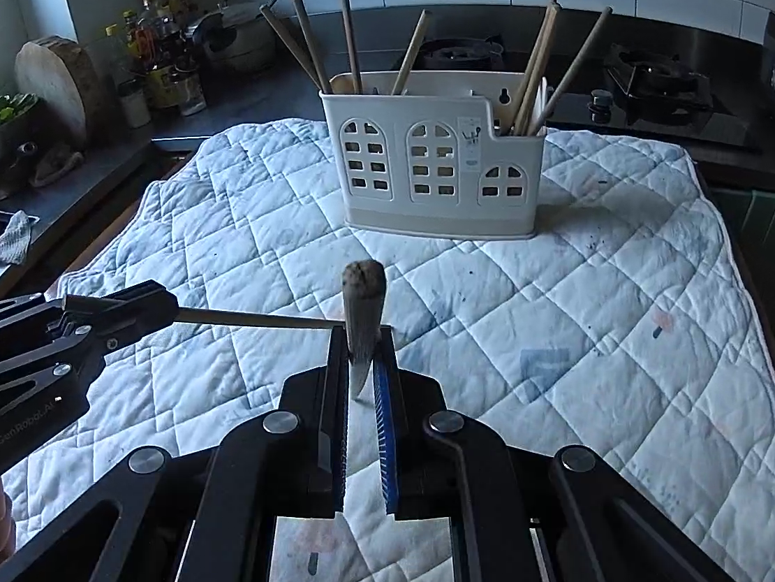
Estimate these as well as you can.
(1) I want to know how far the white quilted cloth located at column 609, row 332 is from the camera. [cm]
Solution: 28.7 cm.
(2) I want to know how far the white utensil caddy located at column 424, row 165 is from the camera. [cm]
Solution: 36.7 cm.
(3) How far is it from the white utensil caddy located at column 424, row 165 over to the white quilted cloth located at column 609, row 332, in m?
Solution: 0.210 m.
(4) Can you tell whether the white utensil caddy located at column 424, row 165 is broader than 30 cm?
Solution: No.
